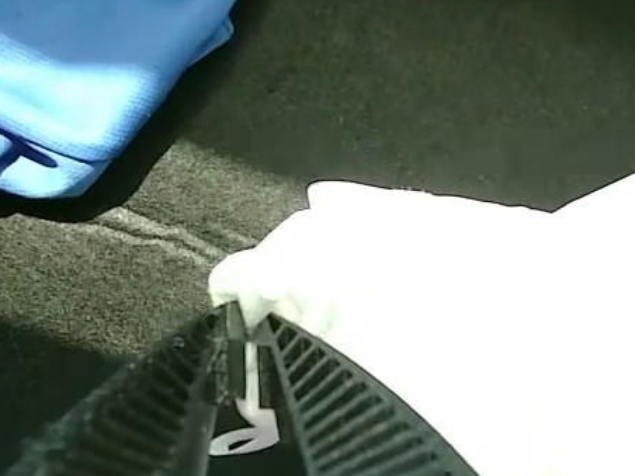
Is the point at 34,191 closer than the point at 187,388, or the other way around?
the point at 187,388

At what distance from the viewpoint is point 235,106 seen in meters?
0.22

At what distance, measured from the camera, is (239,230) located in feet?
0.73

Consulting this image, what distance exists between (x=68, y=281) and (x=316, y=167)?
9.4cm

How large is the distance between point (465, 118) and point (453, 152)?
1.3 centimetres

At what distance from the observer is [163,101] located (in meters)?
0.22

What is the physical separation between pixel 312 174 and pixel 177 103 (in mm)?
54

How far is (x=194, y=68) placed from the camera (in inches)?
8.86

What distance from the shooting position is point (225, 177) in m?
0.22

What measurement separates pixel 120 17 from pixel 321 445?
16.9 cm

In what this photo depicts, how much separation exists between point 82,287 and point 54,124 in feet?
0.18

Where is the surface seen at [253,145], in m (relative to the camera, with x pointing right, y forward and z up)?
(-0.023, 0.224, 0.033)

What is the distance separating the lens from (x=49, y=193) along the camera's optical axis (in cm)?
20.9

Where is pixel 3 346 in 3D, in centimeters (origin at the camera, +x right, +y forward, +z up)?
(-10.6, 21.5, -3.7)

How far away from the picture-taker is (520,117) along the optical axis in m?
0.23

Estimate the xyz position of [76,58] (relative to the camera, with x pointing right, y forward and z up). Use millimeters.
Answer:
(-79, 208, 59)

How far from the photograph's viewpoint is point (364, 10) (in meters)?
0.23

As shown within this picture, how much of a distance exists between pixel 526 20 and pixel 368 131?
7.0cm

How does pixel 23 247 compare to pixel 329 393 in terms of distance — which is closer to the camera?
pixel 329 393

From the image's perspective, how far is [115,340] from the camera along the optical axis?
0.22 meters

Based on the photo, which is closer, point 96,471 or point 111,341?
point 96,471
